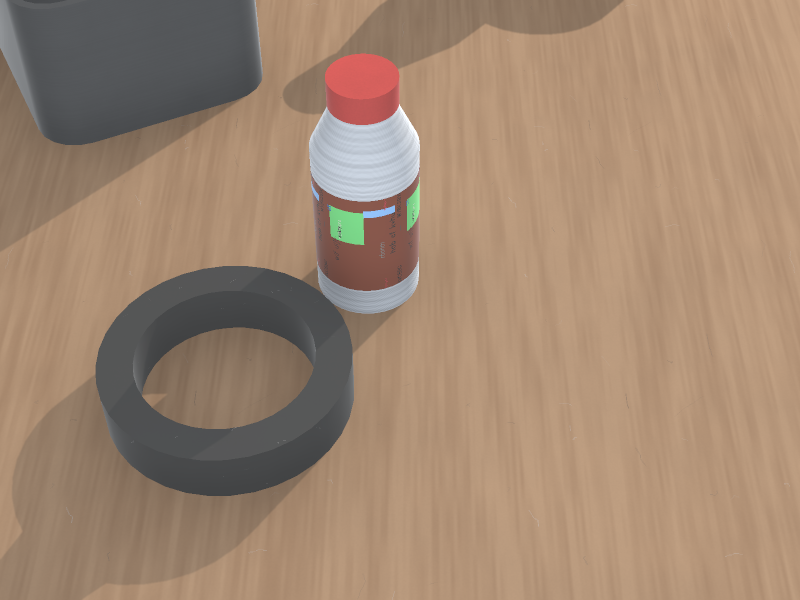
The segment joining the surface at (x=187, y=125) and the bottle seen at (x=365, y=188) has a length of 18 centimeters.
The surface at (x=187, y=125) appears at a camera distance of 69 centimeters.
The depth of the bottle seen at (x=365, y=188) is 54 centimeters.
The depth of the surface at (x=543, y=59) is 73 centimeters.
From where the picture was taken, the surface at (x=104, y=75) is about 66 centimeters away.
From the viewpoint of this photo, the surface at (x=129, y=367) is 55 centimeters away.
